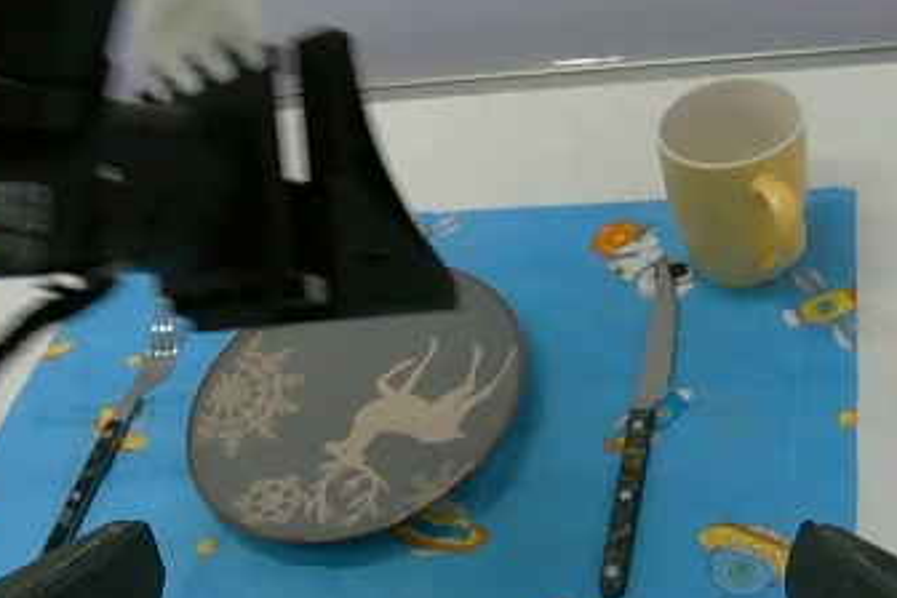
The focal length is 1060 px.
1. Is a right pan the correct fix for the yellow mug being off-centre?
Yes.
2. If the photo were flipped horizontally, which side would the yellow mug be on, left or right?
Left.
